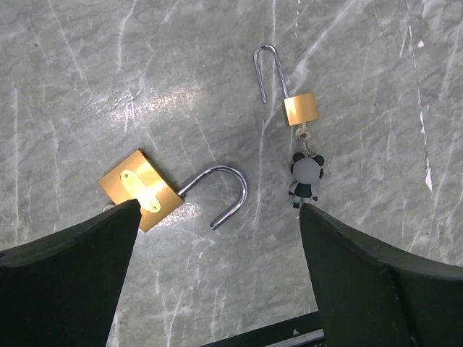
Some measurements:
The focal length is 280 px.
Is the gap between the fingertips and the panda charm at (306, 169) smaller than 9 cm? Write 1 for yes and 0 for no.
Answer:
0
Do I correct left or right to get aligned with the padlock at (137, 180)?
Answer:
left
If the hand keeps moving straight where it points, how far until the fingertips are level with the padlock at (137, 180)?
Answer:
7.9 cm
